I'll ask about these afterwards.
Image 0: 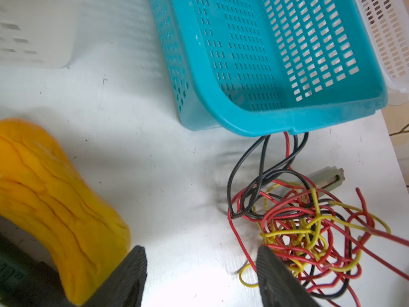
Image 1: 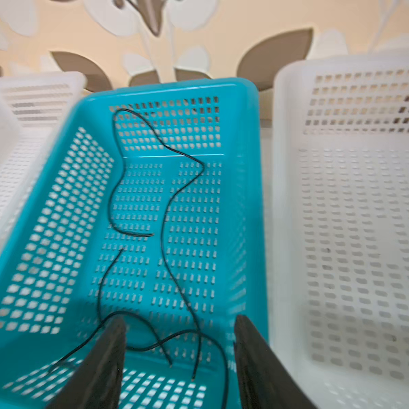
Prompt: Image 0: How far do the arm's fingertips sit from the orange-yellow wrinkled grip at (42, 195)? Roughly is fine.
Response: 4 in.

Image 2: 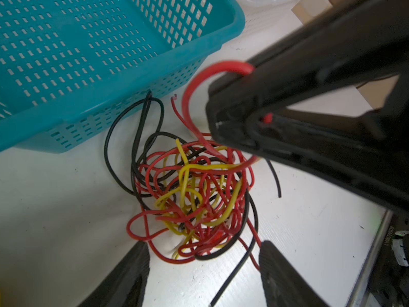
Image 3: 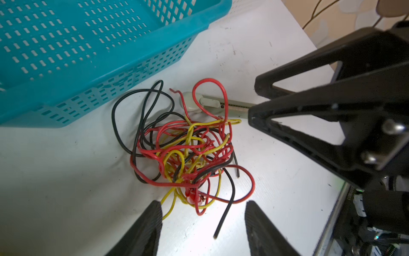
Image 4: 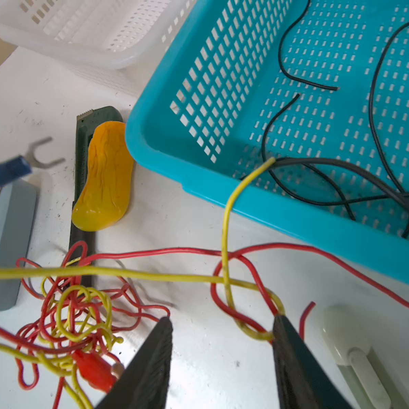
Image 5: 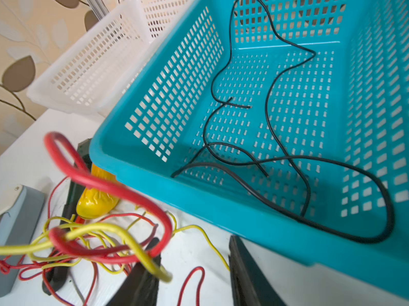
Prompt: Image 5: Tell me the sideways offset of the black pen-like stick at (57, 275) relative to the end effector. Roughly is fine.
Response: 7 in to the left.

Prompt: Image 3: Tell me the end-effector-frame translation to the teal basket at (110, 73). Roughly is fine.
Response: 2 in to the left; 3 in up; 2 in forward.

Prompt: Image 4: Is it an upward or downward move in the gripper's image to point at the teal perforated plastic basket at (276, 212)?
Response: Up.

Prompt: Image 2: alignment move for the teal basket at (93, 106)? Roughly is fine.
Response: 3 in to the left; 3 in up.

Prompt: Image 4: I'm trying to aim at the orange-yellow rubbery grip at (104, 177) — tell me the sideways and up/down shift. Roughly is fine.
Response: 5 in to the left; 0 in up.

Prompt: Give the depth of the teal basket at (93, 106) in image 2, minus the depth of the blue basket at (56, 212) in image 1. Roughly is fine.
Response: -7 in.

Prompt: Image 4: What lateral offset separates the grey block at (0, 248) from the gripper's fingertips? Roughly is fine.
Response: 9 in to the left.

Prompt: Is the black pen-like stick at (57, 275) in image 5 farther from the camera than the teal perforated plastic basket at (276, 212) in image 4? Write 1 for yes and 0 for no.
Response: 1

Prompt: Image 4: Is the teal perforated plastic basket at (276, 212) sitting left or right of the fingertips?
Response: Right.

